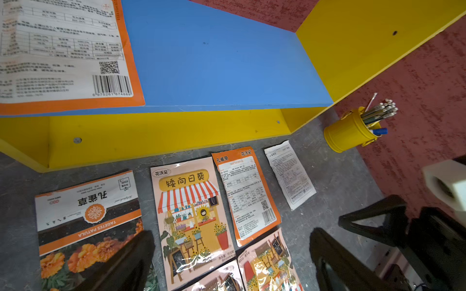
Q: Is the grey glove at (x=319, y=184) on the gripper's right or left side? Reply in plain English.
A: I can't tell, because I don't see any grey glove.
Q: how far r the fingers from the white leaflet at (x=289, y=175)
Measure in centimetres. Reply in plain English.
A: Something like 34.5 cm.
